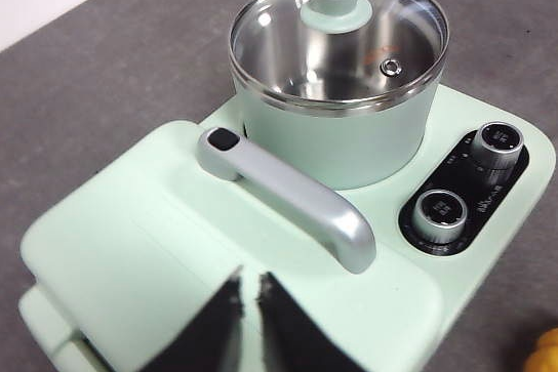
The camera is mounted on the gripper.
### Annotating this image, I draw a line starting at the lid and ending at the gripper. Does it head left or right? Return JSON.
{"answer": "left"}

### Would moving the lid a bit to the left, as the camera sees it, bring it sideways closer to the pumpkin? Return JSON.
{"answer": "no"}

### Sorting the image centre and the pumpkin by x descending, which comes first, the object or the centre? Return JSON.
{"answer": "the object"}

